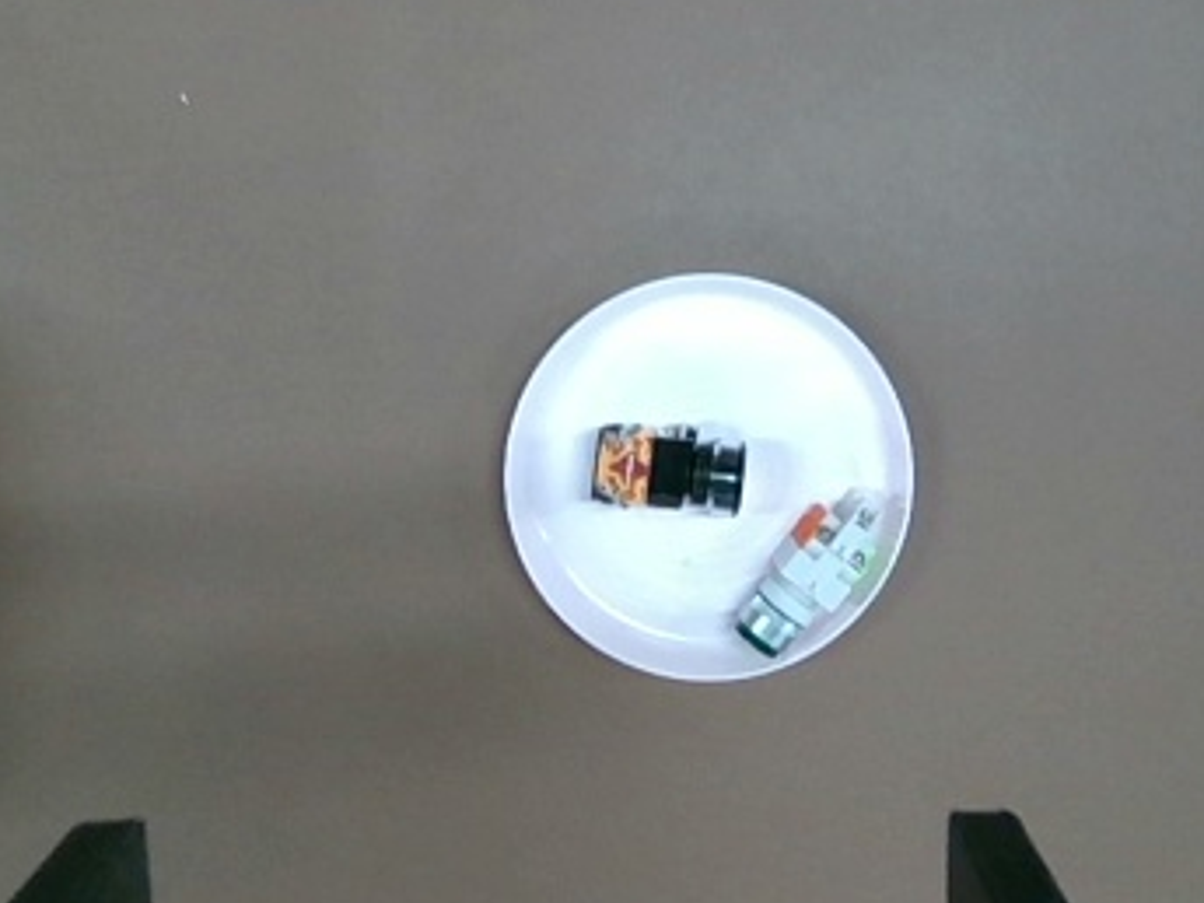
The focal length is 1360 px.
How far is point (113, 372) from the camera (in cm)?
62.9
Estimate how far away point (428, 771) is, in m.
0.63
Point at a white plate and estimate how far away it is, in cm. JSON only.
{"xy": [726, 351], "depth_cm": 62.3}
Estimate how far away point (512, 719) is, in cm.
63.3
